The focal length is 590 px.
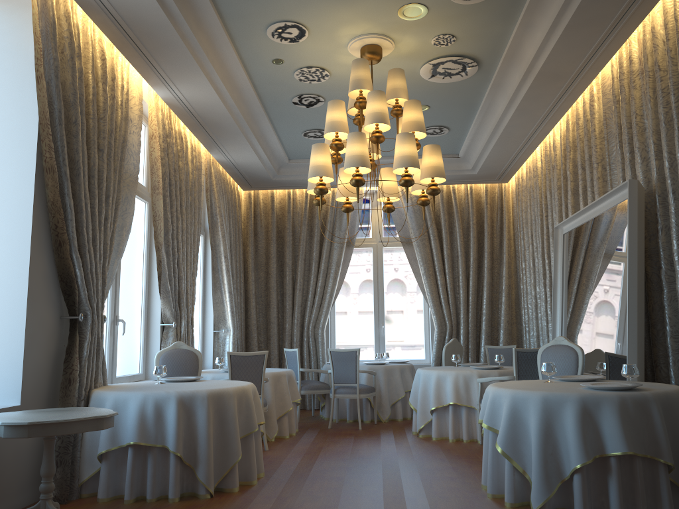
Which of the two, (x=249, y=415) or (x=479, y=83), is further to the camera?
(x=479, y=83)

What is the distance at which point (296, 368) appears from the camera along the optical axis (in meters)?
9.08

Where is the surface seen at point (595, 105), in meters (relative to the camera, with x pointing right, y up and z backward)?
(2.98, 1.74, -6.85)

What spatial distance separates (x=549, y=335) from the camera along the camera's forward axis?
8610mm

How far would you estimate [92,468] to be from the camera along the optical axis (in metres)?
4.72

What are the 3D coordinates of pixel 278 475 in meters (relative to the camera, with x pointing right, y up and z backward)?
(-0.56, -2.02, -5.38)

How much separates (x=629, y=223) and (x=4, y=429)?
5.07 m

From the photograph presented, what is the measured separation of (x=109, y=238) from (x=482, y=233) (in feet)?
24.0

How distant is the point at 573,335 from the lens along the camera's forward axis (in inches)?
268

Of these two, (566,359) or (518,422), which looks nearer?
(518,422)

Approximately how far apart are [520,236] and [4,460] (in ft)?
27.5

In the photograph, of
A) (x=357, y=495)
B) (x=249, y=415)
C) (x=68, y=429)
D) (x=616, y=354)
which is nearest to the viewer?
(x=68, y=429)

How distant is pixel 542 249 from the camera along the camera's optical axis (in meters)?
9.09

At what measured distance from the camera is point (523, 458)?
4.31 meters

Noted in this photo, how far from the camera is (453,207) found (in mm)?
10919

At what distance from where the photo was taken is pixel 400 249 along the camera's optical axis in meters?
17.7

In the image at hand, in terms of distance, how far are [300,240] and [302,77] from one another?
437cm

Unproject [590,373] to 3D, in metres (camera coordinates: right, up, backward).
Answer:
(2.64, -1.25, -6.18)

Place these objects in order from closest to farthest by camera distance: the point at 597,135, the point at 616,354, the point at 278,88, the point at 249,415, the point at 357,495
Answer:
1. the point at 357,495
2. the point at 249,415
3. the point at 616,354
4. the point at 597,135
5. the point at 278,88

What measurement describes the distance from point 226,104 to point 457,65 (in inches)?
110

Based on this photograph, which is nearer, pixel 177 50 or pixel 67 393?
pixel 67 393

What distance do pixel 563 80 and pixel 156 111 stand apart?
4.80 meters

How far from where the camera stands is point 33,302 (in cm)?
461
